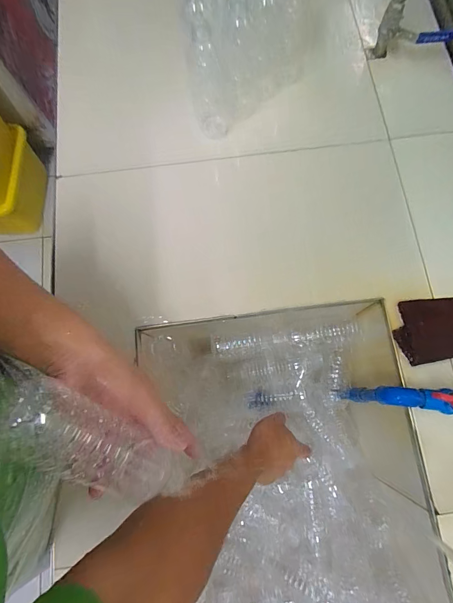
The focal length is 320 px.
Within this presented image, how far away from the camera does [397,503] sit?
1.764ft

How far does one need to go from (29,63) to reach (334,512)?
65.94 inches

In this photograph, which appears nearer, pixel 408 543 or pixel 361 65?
pixel 408 543

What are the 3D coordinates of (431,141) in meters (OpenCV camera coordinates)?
(0.367, -0.283, 0.555)

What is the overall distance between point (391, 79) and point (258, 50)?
276mm

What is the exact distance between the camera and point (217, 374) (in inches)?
25.86

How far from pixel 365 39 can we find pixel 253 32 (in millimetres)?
287

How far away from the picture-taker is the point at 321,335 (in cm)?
57.2

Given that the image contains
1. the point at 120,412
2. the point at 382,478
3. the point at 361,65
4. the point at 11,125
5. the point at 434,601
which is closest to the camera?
the point at 120,412

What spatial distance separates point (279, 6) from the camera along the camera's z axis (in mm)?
486

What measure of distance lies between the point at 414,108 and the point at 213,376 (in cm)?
66.4

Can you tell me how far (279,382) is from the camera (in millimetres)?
579

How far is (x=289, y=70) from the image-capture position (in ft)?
1.985

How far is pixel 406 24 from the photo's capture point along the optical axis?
21.95 inches

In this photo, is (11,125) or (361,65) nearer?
(361,65)

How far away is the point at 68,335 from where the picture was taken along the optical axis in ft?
0.968

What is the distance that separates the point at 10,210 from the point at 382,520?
1.492 metres

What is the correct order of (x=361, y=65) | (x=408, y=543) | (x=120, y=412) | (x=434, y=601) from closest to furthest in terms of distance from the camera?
(x=120, y=412) < (x=434, y=601) < (x=408, y=543) < (x=361, y=65)

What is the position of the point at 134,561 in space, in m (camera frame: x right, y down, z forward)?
(-0.079, 0.228, 0.278)

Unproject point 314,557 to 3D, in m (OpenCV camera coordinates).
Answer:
(0.156, 0.447, 0.537)

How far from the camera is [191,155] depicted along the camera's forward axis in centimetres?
57.5

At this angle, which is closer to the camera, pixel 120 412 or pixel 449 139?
pixel 120 412

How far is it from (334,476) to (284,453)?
20.9cm
